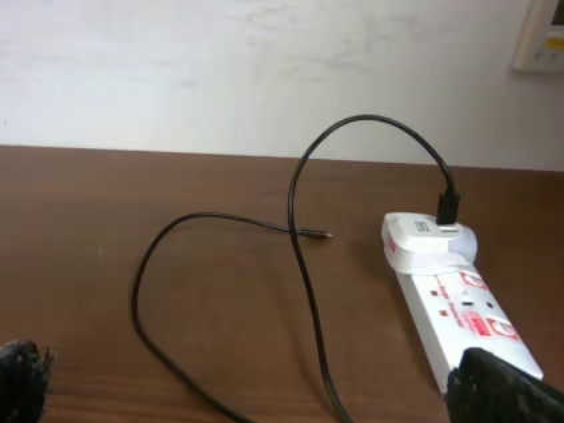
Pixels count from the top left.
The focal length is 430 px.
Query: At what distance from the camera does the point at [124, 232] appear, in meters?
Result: It's about 0.432 m away.
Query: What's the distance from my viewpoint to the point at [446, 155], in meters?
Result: Roughly 0.639 m from the viewpoint.
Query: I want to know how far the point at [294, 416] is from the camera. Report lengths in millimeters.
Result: Approximately 273 mm.
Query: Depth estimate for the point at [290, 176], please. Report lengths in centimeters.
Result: Somewhere near 57.3 cm.
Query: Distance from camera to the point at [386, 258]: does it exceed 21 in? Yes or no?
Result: no
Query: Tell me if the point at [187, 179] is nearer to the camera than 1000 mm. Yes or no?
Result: yes
